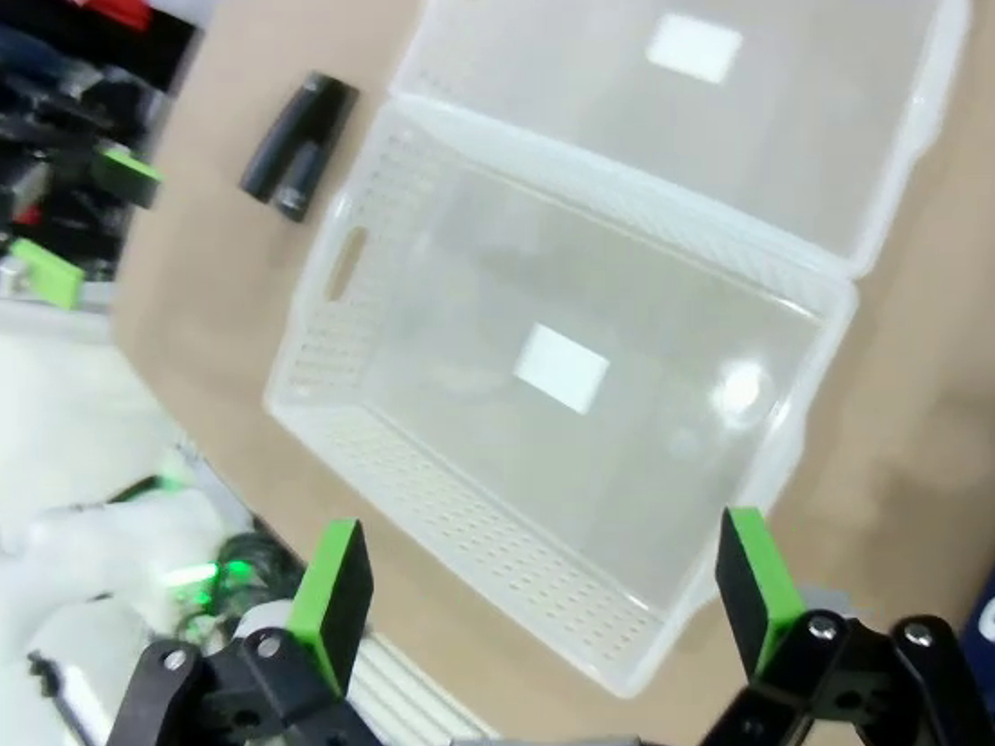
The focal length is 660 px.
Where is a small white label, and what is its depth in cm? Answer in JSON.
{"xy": [555, 363], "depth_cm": 38.6}
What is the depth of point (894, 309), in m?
0.30
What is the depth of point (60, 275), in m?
0.23
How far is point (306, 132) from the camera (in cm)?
47.3
